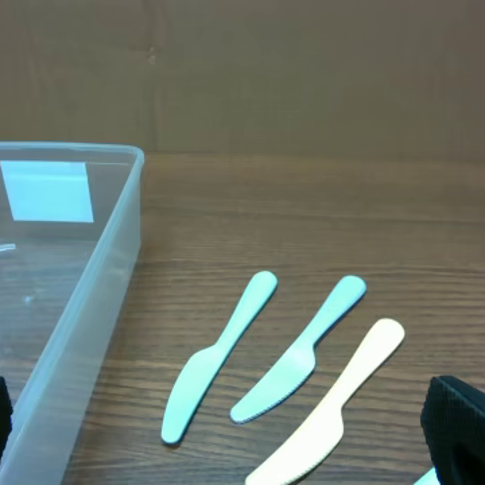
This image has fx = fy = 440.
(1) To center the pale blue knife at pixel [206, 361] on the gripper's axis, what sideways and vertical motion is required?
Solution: Left: 0.4 centimetres; down: 13.6 centimetres.
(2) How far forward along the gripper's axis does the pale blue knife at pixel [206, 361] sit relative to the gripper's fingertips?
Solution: 17.5 centimetres.
